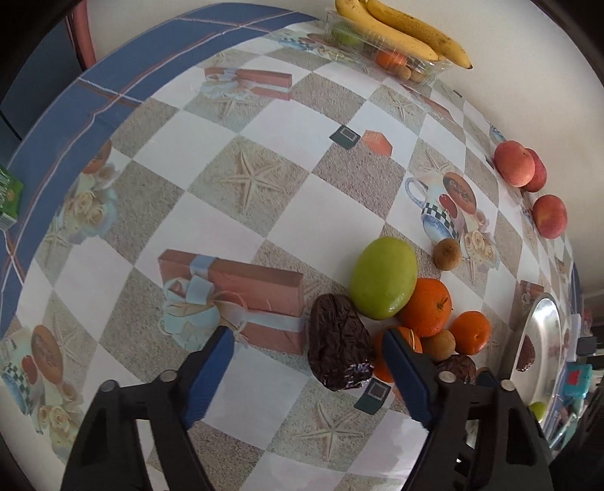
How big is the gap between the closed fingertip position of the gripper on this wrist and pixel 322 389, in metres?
0.045

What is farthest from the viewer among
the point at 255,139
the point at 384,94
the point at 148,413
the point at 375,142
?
the point at 384,94

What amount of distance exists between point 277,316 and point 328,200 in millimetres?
86

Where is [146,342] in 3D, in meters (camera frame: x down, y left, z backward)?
(0.048, 0.099, -0.114)

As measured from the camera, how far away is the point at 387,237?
0.431 ft

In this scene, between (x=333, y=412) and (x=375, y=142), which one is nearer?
(x=333, y=412)

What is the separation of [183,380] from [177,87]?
245mm

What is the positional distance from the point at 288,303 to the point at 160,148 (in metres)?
0.154

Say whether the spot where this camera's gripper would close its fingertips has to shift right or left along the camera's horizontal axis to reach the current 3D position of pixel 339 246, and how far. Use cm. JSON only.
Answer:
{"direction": "right", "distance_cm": 2.3}

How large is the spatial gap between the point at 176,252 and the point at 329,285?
9.9cm

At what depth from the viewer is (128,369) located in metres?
0.106

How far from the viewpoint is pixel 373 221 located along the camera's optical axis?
0.164 m

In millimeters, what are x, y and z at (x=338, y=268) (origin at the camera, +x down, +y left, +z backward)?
(2, -21, -151)

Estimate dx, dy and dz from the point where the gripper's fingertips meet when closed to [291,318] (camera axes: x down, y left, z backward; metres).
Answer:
(-0.003, 0.008, -0.007)

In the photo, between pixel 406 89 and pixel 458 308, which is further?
pixel 406 89

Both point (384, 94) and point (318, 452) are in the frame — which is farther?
point (384, 94)

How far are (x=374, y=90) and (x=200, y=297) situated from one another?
26.9 centimetres

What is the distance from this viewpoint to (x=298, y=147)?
0.532 ft

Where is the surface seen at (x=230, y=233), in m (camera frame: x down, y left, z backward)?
(-0.020, 0.047, -0.139)

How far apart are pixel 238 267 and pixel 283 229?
38mm

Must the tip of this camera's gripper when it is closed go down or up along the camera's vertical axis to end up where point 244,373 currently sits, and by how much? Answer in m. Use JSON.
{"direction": "down", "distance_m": 0.029}

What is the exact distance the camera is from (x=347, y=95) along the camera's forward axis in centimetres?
18.8

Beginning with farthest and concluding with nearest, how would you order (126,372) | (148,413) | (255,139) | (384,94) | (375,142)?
(384,94)
(375,142)
(255,139)
(126,372)
(148,413)

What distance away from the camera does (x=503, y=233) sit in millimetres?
203

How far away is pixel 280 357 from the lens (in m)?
0.131

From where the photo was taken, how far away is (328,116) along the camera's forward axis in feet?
0.573

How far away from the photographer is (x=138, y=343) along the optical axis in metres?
0.112
